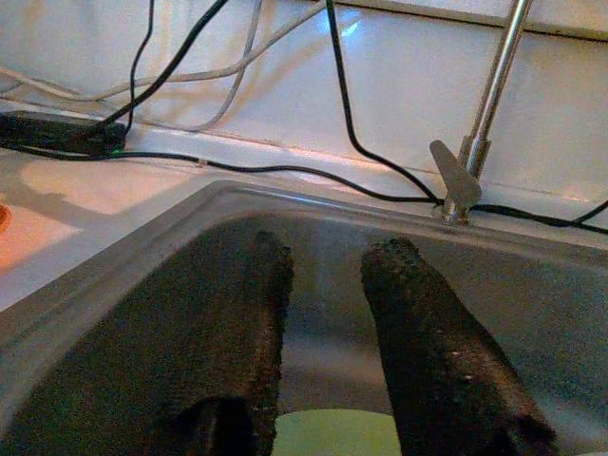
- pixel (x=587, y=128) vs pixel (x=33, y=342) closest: pixel (x=33, y=342)
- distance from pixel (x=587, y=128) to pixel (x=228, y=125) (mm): 412
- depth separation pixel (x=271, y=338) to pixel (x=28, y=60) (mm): 405
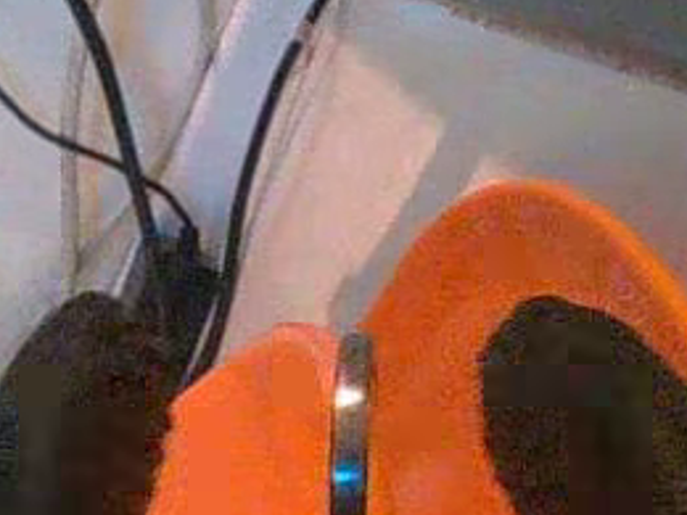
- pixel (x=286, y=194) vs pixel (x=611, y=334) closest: pixel (x=611, y=334)
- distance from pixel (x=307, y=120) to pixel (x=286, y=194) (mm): 36
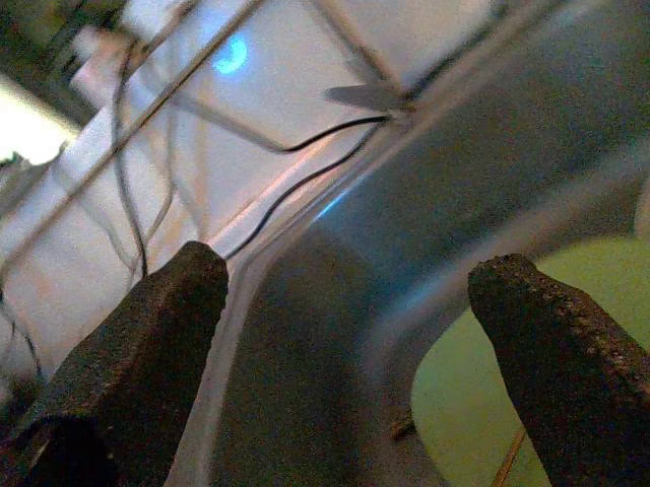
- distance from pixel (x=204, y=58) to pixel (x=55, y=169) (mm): 230
